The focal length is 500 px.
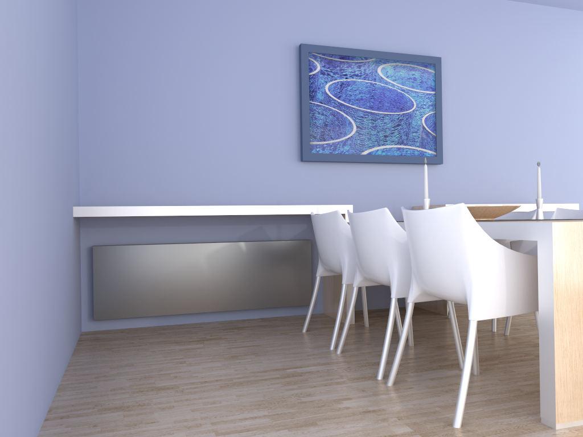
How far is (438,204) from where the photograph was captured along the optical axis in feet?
14.2

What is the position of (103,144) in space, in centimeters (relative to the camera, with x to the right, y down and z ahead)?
(-130, -51, 349)

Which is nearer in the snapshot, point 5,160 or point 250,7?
point 5,160

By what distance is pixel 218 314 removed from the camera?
3.73m

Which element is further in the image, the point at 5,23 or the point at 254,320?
the point at 254,320

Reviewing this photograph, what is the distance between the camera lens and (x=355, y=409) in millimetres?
1959

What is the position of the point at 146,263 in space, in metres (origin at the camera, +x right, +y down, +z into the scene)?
(-1.01, 0.31, 3.50)

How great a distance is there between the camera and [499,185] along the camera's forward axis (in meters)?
4.52

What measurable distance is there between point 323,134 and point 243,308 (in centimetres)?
147

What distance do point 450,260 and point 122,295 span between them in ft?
7.76

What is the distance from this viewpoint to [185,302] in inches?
141

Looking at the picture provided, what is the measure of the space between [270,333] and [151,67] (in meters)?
2.04

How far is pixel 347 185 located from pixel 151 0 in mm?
1993

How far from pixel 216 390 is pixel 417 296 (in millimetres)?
975

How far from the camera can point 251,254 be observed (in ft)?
12.2

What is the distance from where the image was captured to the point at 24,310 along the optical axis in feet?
5.17

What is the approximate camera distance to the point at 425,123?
4.21 meters

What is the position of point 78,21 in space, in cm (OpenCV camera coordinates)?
(-145, -134, 345)

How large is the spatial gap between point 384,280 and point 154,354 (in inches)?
53.2

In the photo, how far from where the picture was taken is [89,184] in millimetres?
3465

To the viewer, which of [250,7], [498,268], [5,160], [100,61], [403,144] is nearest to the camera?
[5,160]

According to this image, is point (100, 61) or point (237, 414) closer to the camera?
point (237, 414)

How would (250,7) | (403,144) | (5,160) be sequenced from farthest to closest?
(403,144), (250,7), (5,160)
